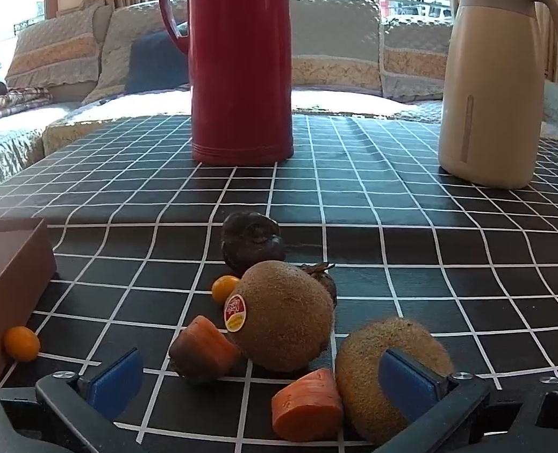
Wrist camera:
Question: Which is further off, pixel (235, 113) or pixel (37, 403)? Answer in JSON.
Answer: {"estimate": "pixel (235, 113)"}

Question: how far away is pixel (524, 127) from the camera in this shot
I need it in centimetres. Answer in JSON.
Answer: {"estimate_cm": 39.2}

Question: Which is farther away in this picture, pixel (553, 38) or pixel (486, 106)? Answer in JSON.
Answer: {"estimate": "pixel (553, 38)"}

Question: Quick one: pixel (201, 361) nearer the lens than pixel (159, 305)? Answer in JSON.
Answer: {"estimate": true}

